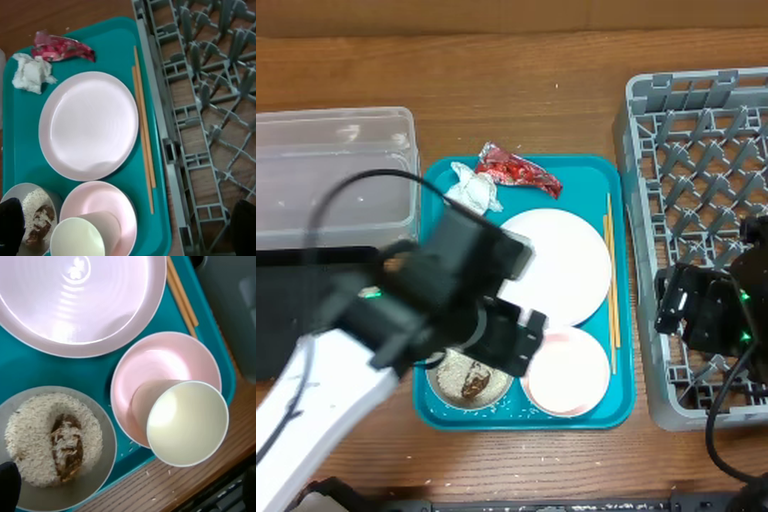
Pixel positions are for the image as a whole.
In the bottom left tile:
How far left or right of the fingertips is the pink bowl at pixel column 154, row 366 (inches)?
1.0 in right

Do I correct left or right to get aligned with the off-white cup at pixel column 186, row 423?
right

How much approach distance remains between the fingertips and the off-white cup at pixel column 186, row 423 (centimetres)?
13.7 cm

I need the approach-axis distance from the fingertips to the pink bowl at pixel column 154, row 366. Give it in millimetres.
184 mm

